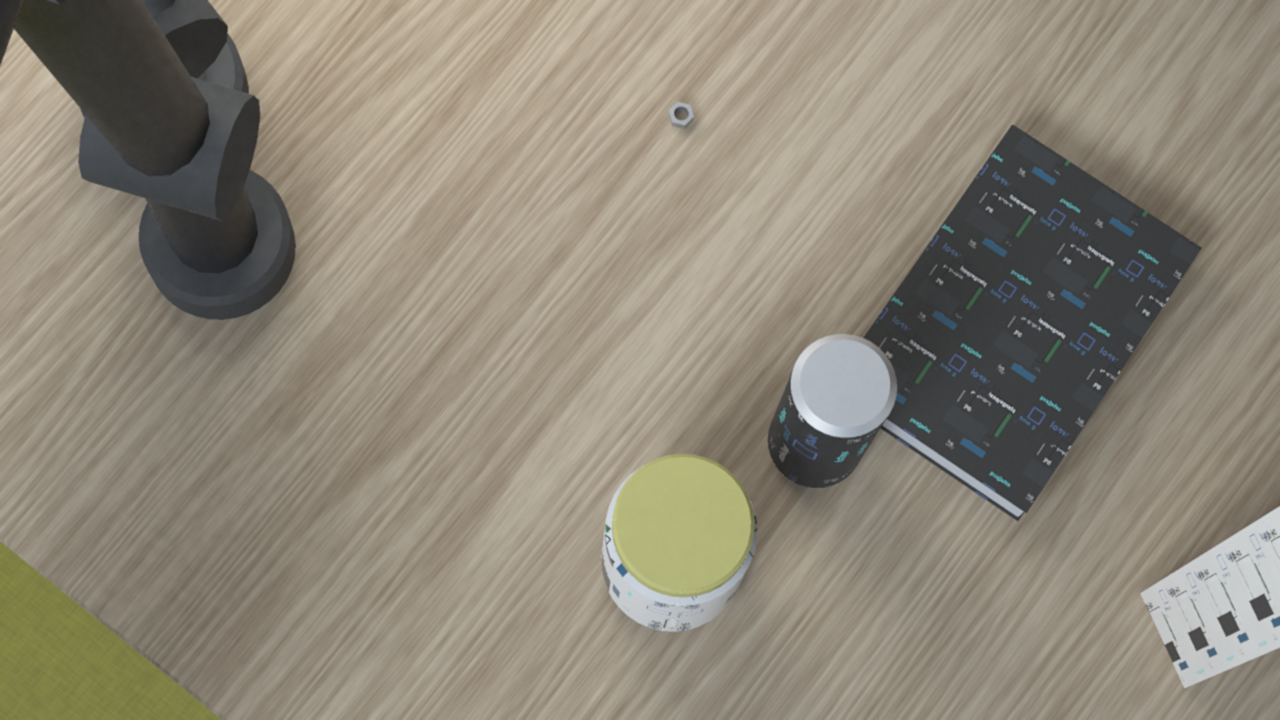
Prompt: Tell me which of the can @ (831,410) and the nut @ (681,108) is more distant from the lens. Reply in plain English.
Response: The nut lies farther out.

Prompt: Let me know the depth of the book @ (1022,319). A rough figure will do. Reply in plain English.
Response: It's roughly 4 feet from the lens.

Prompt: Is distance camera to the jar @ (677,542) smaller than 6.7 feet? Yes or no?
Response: yes

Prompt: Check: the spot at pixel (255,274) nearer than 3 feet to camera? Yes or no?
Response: no

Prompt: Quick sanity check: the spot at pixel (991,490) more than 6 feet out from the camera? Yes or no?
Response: no

